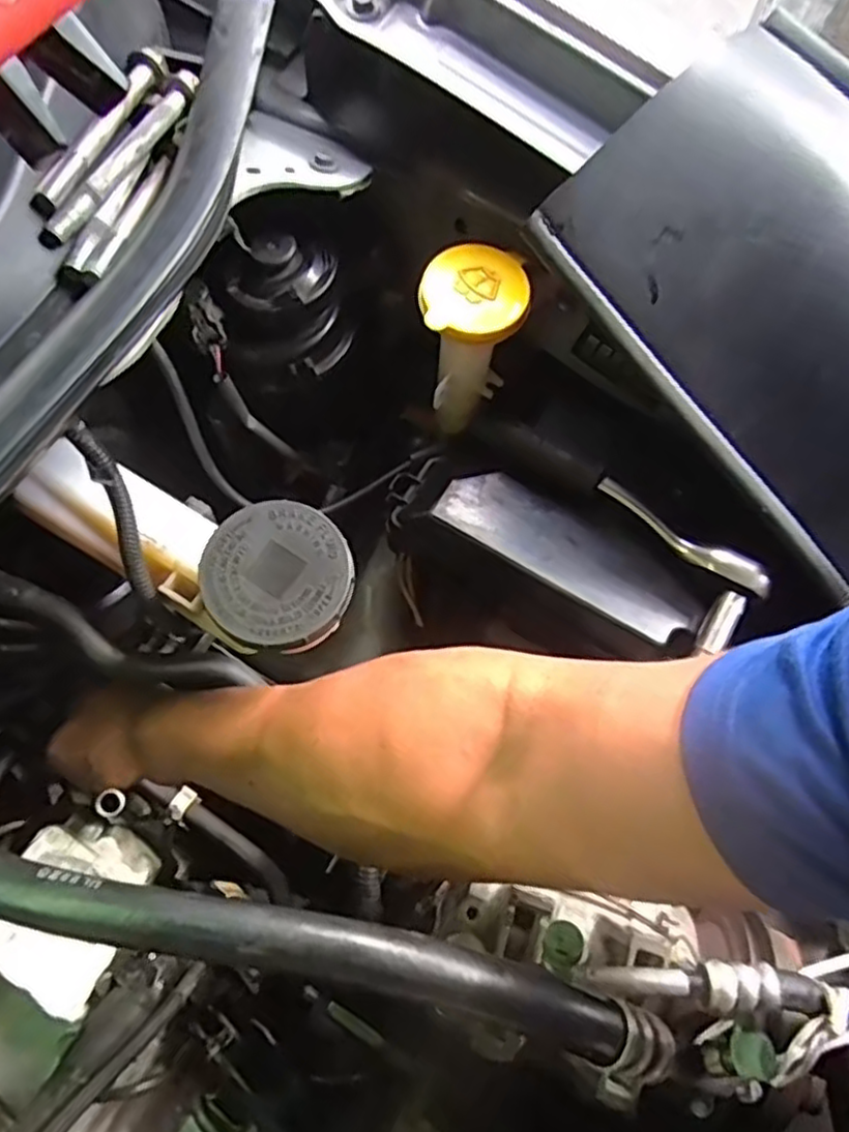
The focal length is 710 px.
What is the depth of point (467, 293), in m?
0.392
